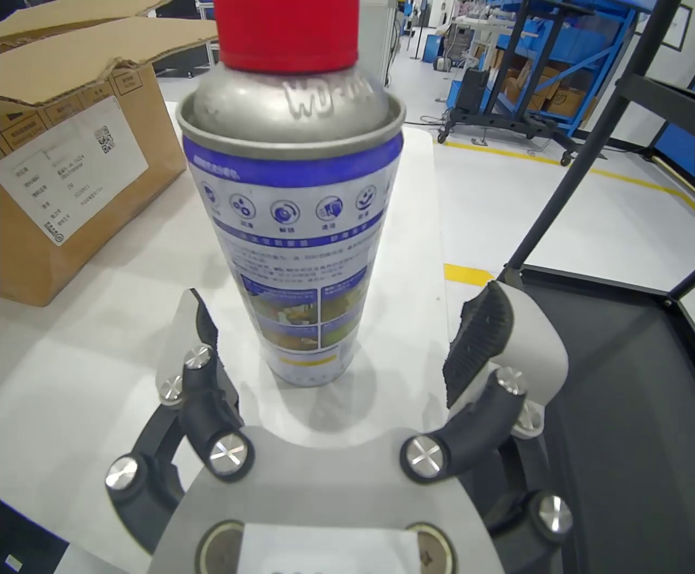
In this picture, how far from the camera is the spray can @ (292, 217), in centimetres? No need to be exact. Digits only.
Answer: 7
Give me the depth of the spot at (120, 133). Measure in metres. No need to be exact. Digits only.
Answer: 0.24
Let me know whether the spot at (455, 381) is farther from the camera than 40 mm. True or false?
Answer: True.
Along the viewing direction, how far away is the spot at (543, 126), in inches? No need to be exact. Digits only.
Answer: 76
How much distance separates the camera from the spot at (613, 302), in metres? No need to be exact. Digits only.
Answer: 0.50
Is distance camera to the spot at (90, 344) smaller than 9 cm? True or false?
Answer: False.
